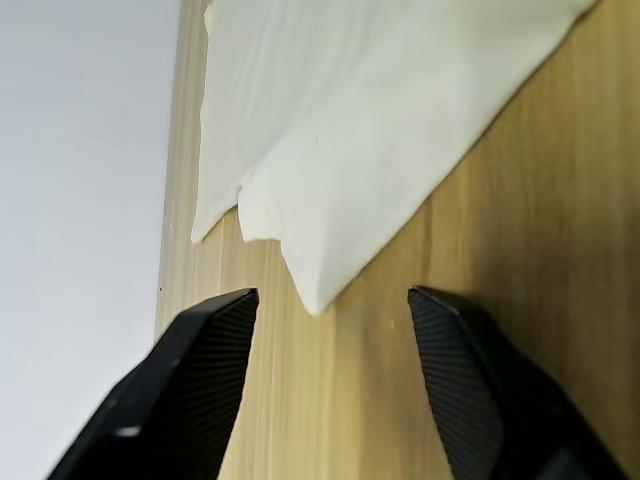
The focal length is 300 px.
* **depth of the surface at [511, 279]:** 8 centimetres
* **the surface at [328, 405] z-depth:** 14 centimetres
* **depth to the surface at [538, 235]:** 8 centimetres
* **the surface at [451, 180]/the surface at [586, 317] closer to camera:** the surface at [586, 317]
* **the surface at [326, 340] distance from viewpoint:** 15 centimetres
